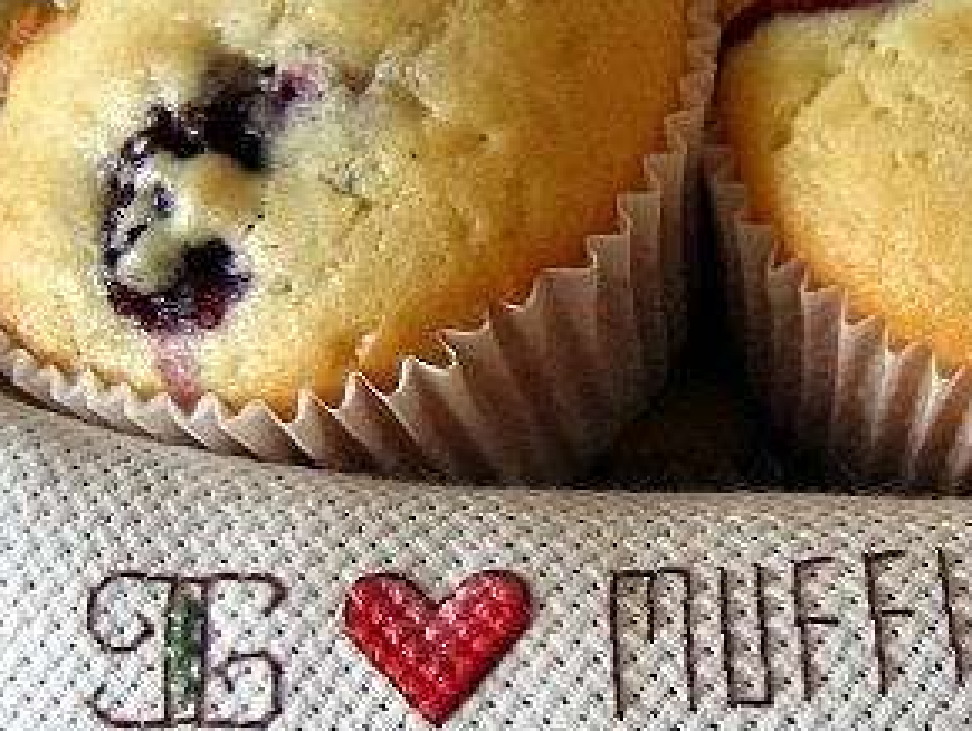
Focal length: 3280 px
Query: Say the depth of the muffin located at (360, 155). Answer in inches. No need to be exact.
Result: About 12in from the camera.
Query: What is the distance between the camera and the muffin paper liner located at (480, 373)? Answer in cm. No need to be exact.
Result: The depth is 30cm.
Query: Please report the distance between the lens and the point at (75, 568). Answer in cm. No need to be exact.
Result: Close to 27cm.
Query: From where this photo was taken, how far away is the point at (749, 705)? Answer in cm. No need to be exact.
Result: 26cm from the camera.
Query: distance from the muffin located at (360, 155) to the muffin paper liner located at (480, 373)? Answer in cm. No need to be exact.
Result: Somewhere around 2cm.
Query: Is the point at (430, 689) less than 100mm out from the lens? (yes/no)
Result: no
